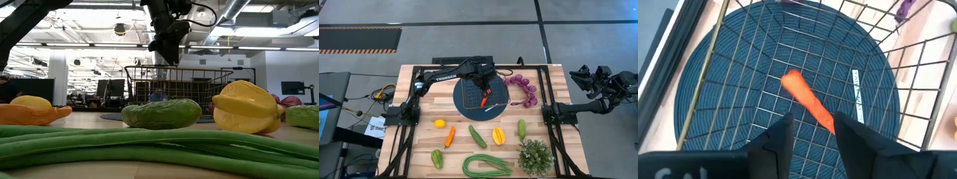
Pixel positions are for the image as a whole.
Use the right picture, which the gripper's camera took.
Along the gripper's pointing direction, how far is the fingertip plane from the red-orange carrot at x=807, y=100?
Approx. 123 mm.
